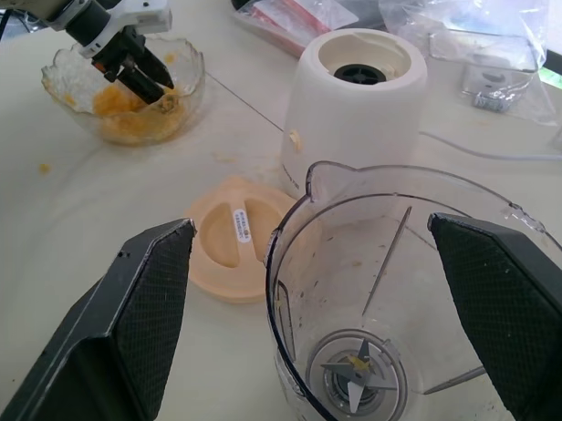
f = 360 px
depth reading for the surface at (x=476, y=95): 0.508 meters.
distance the surface at (x=361, y=401) to the surface at (x=550, y=131): 0.449 meters.
camera range to the surface at (x=550, y=131): 0.475 meters.
farther from camera (the surface at (x=369, y=81) vs the surface at (x=156, y=325)): The surface at (x=369, y=81).
depth to the surface at (x=159, y=238): 0.076 meters.
camera depth of the surface at (x=361, y=401): 0.240 meters.
the surface at (x=67, y=228) distance from viewpoint: 0.354 meters.
